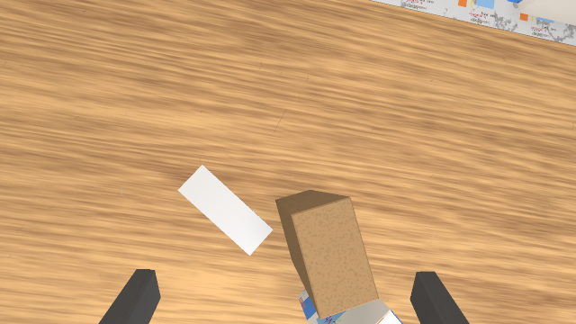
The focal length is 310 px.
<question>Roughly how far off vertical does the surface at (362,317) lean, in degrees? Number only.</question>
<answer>0</answer>
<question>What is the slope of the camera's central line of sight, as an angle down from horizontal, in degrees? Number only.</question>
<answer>83</answer>
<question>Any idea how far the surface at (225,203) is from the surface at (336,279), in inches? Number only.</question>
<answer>6</answer>
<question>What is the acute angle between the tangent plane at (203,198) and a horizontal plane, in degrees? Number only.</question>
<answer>0</answer>
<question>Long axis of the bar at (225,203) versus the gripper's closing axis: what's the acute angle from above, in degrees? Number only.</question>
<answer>42</answer>
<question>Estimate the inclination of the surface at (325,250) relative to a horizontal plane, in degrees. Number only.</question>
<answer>0</answer>
